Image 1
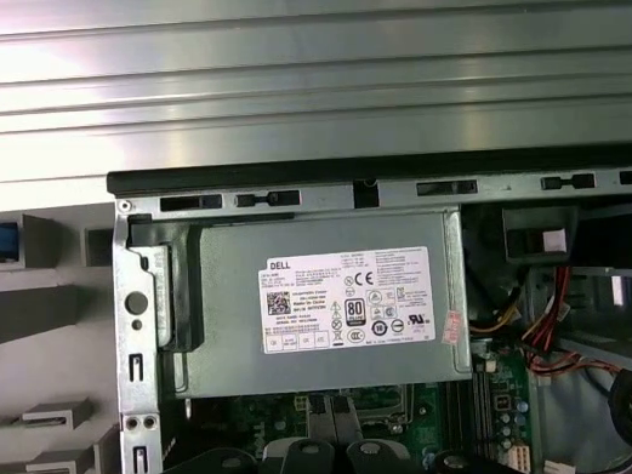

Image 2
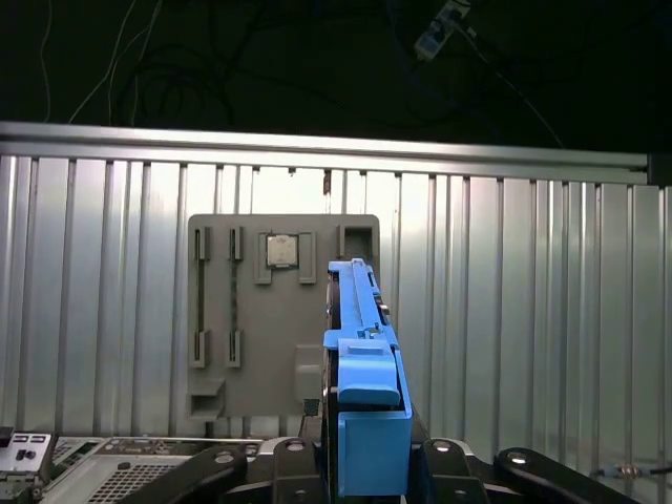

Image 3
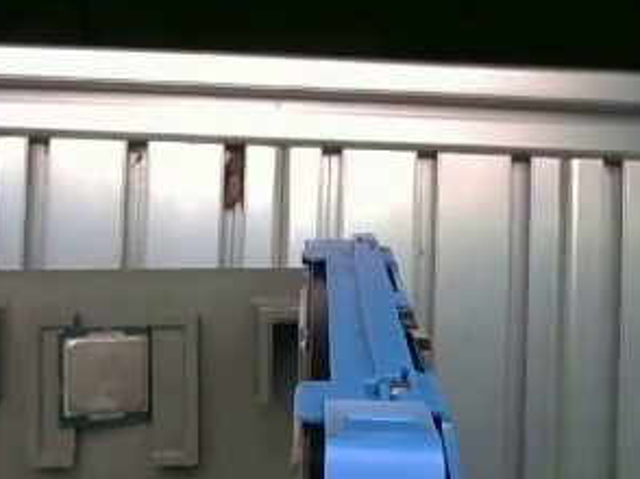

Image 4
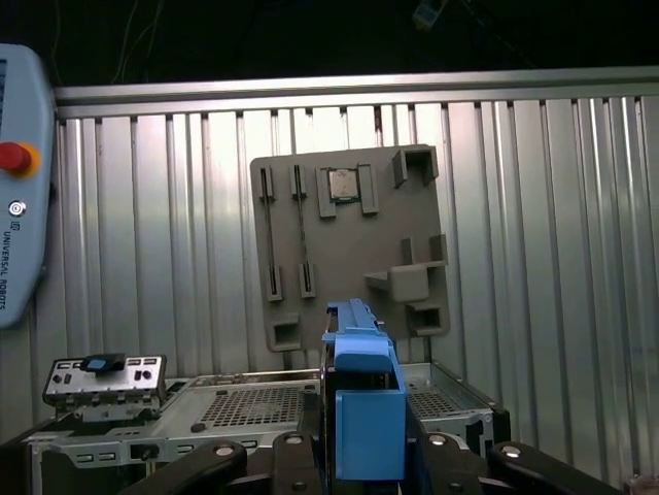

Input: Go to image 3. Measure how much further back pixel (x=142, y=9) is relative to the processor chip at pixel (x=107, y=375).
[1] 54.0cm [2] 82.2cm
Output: [2] 82.2cm
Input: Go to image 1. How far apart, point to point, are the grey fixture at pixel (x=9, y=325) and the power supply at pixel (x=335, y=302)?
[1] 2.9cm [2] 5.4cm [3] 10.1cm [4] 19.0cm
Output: [4] 19.0cm
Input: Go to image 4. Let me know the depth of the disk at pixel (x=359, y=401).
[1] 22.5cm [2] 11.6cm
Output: [2] 11.6cm
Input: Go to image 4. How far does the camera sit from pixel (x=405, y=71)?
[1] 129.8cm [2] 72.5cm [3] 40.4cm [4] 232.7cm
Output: [1] 129.8cm
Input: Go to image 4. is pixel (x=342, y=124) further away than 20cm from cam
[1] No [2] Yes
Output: [2] Yes
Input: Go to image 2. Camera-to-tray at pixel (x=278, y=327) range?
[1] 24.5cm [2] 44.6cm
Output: [2] 44.6cm
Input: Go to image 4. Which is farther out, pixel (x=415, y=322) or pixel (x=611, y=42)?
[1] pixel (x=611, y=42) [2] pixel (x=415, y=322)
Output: [1] pixel (x=611, y=42)
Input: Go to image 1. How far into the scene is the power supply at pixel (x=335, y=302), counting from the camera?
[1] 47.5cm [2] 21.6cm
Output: [2] 21.6cm
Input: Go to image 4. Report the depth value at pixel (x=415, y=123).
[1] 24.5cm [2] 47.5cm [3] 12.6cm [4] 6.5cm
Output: [2] 47.5cm
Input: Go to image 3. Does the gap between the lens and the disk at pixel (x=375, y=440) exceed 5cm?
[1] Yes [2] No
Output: [1] Yes
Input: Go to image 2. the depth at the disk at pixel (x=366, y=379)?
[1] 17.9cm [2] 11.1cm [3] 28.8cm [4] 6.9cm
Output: [2] 11.1cm
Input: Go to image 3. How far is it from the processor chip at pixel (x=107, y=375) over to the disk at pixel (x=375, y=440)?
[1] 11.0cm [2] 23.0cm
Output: [2] 23.0cm
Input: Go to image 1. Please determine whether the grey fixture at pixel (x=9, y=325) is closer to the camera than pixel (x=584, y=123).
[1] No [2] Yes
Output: [2] Yes
